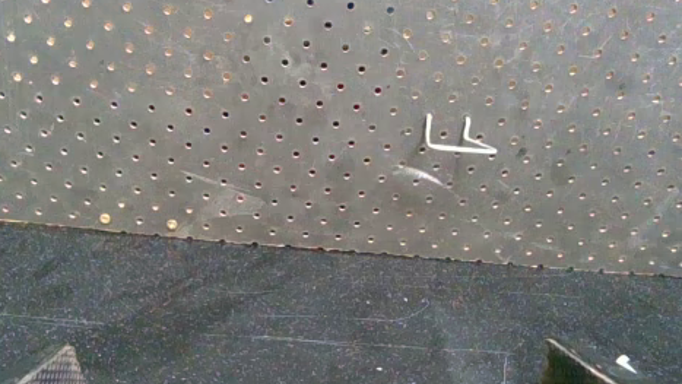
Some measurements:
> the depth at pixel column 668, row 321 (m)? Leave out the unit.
0.374
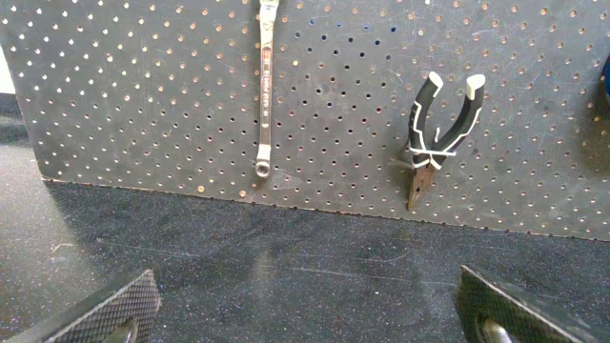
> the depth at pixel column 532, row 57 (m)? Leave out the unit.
0.287
